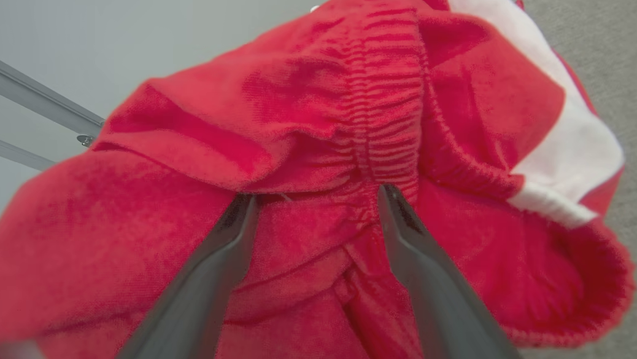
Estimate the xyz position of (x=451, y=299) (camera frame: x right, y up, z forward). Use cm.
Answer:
(2.9, -2.6, 6.6)

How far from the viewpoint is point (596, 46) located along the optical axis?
5.17 inches

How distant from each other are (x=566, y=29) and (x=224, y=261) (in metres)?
0.18

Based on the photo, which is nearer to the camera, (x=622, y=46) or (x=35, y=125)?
(x=622, y=46)

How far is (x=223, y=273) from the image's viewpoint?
0.242ft

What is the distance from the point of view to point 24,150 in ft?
1.71

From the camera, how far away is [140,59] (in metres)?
0.49

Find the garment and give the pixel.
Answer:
(310,88)

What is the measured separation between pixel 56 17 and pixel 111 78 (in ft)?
0.39

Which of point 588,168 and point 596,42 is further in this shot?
point 596,42

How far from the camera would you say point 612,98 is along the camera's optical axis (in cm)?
11.9

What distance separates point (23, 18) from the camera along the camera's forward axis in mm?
400

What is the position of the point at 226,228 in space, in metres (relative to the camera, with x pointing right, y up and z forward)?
(-0.026, -0.014, 0.083)

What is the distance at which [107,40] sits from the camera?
45.0cm

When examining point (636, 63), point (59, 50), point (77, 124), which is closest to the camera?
point (636, 63)

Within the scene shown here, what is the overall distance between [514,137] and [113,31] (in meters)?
0.55

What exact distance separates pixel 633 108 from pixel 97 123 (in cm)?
75.4

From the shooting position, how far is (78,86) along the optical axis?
518 mm
